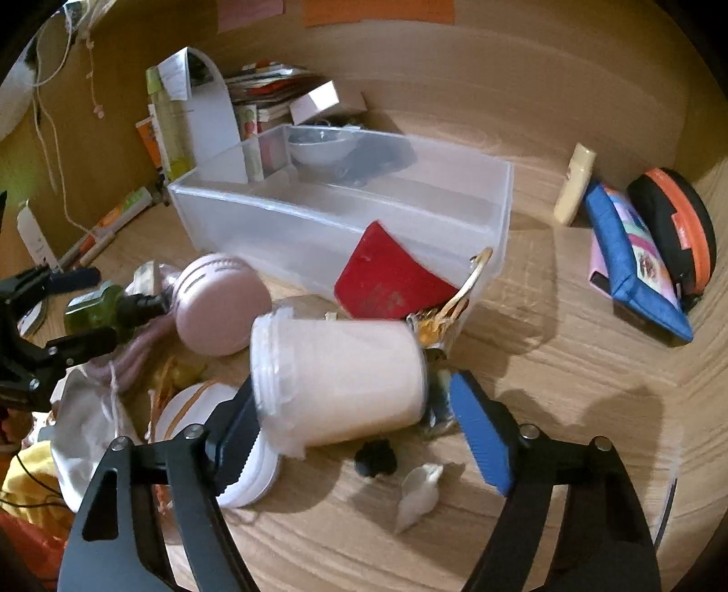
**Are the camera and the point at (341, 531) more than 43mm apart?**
Yes

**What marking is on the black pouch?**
The black pouch has an orange stripe running along it.

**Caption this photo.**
A gripper's jaws reach around a pale jar on a cluttered wooden table with a clear plastic bin behind it.

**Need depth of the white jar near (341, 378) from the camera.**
102mm

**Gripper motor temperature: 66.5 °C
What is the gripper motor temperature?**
66.5 °C

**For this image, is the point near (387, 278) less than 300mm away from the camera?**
Yes

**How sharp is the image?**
A bit soft, with smeared fine detail

